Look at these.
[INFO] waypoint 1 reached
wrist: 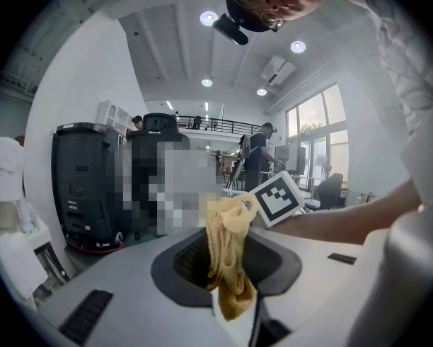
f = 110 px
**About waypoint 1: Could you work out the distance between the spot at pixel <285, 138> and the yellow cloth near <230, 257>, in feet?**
distance from the spot at pixel <285, 138> to the yellow cloth near <230, 257> is roughly 21.2 feet

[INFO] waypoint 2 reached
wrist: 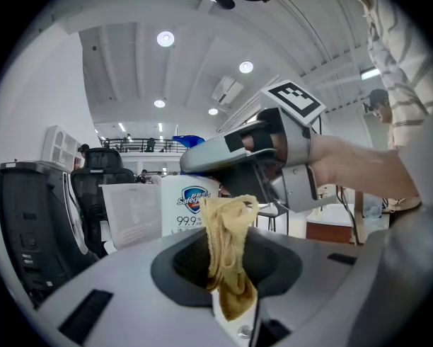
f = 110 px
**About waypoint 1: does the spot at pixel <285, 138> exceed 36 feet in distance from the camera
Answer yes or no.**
no

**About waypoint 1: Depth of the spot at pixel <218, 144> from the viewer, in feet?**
The depth at the spot at pixel <218, 144> is 19.5 feet.

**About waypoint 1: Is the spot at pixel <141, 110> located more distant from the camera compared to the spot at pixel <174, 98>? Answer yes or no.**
no

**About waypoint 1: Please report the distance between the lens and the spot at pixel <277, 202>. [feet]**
Seen from the camera, the spot at pixel <277, 202> lies at a depth of 0.5 feet.

